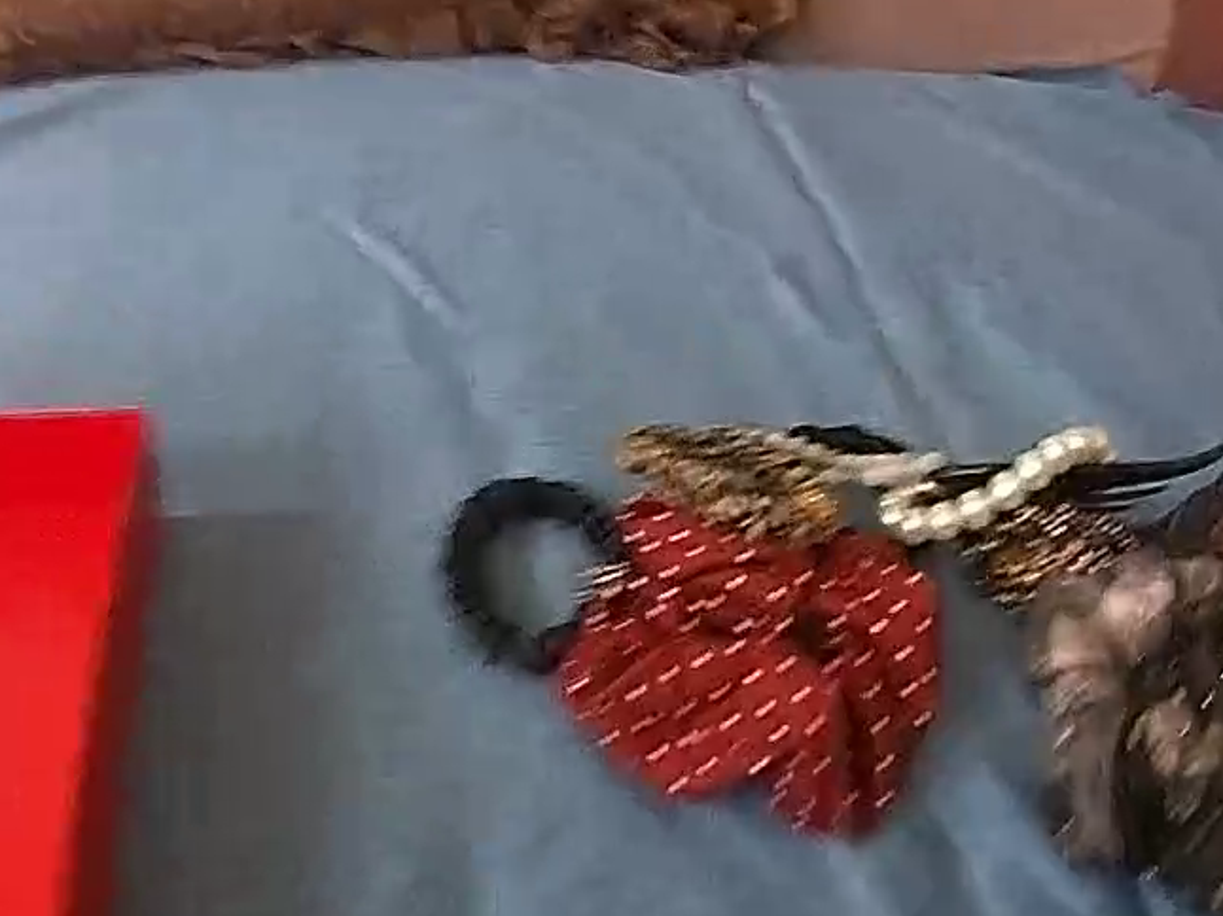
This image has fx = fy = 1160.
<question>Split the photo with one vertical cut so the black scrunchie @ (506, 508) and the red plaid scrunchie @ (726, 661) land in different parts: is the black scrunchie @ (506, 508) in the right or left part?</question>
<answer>Left</answer>
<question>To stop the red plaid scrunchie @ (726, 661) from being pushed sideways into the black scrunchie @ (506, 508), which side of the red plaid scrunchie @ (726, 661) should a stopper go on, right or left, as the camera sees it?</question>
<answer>Left</answer>
